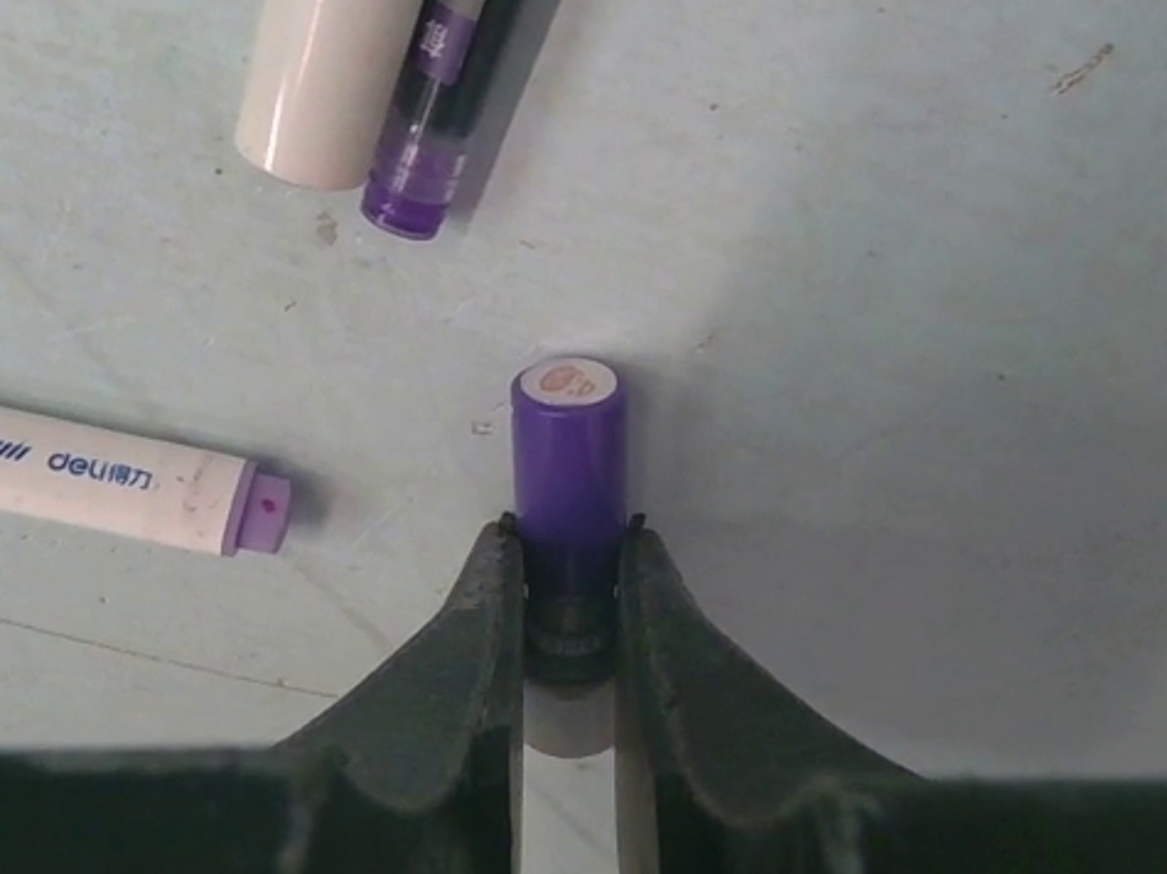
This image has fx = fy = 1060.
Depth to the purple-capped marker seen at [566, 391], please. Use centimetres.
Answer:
approximately 12.9 centimetres
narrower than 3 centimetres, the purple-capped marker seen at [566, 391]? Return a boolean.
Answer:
true
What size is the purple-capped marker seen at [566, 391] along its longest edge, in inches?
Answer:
approximately 1.2 inches
